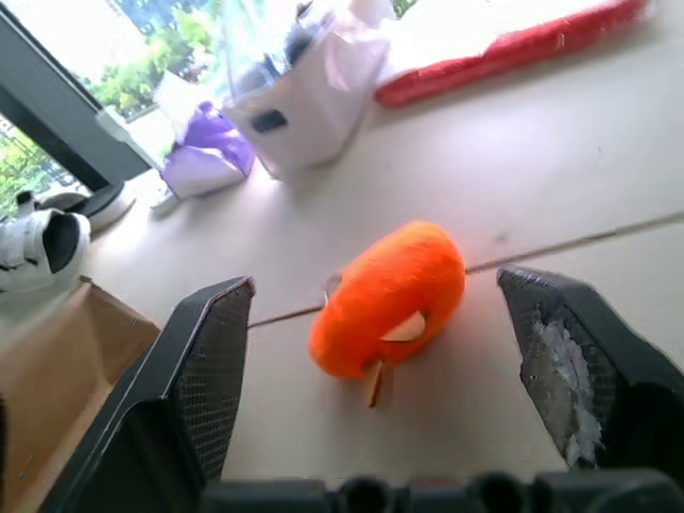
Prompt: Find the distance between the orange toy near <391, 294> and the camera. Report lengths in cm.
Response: Roughly 18.1 centimeters

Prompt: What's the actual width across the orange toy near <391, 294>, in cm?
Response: Roughly 5.2 centimeters

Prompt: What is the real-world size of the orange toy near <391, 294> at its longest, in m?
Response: Roughly 0.085 meters

